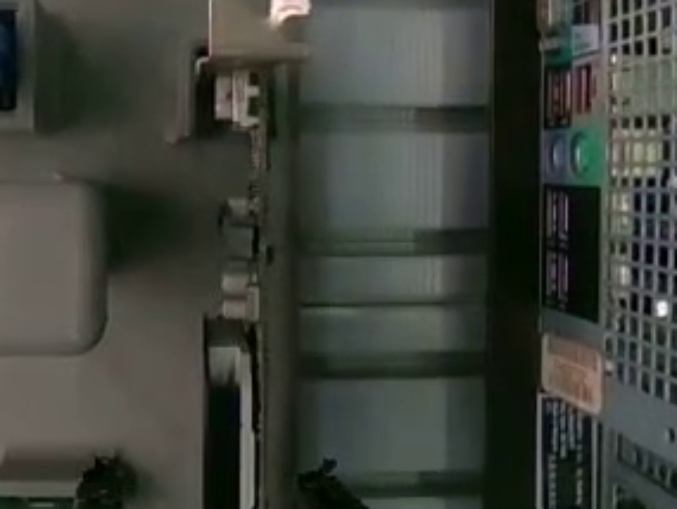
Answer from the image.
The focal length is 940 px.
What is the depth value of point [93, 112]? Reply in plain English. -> The camera is separated from point [93, 112] by 11.2 inches.
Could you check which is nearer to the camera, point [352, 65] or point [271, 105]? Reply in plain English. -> Checking point [352, 65] against point [271, 105], the one with less depth is point [271, 105].
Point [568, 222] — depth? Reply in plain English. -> The depth of point [568, 222] is 11.2 inches.
